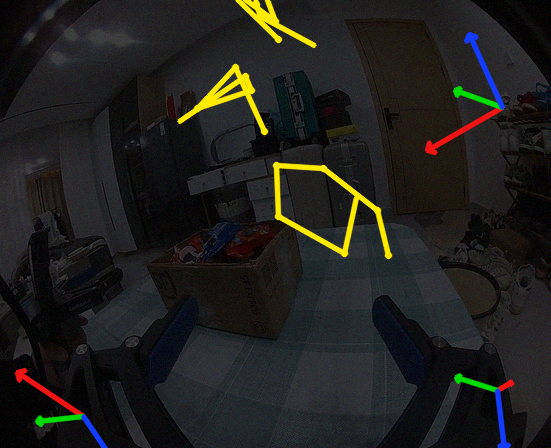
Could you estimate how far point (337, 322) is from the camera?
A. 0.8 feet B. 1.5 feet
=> A.
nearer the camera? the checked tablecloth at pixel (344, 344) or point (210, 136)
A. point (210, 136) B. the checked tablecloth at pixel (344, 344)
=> B.
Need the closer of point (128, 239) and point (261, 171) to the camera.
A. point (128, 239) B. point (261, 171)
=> B.
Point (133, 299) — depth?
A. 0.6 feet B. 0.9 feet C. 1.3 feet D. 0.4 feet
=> C.
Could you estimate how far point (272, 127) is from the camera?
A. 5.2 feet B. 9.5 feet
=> A.
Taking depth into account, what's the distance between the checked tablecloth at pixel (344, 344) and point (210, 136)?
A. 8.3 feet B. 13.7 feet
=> A.
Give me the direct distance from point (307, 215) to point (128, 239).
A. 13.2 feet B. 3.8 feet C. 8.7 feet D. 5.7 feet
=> C.
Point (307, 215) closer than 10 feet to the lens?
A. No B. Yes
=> B.
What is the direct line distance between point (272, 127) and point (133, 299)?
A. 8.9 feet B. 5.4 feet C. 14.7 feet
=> B.
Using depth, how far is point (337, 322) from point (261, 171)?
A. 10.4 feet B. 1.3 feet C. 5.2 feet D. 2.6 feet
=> C.
